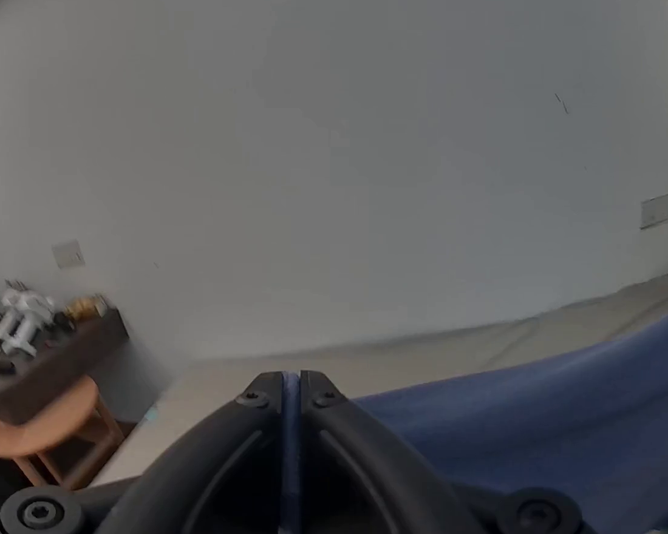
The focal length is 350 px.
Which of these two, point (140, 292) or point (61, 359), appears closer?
point (61, 359)

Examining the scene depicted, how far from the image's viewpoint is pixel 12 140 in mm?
942

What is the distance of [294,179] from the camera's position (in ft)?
3.076

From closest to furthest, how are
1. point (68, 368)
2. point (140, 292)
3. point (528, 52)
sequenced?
point (528, 52), point (68, 368), point (140, 292)

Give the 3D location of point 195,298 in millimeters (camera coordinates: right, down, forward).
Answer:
(-462, 113, 1095)

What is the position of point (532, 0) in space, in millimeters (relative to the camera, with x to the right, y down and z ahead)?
(620, -747, 703)

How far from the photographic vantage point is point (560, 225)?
924 mm

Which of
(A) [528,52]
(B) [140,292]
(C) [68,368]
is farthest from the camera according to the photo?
(B) [140,292]

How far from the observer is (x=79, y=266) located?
1.105 m

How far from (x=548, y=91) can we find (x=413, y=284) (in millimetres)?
706

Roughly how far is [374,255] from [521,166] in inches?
19.86

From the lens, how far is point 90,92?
87.0cm

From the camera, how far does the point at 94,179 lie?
0.977 metres

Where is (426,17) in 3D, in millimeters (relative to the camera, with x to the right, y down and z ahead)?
(277, -668, 758)

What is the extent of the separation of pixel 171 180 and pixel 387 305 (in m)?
0.769

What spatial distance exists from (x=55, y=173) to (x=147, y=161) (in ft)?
1.519

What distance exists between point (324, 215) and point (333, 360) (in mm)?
446

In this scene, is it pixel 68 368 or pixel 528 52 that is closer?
pixel 528 52

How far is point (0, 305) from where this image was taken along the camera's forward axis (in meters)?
0.971

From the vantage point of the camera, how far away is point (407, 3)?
747 millimetres

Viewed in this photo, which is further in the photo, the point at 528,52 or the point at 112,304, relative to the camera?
the point at 112,304

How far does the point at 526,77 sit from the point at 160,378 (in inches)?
65.33

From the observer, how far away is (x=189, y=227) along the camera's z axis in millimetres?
1009
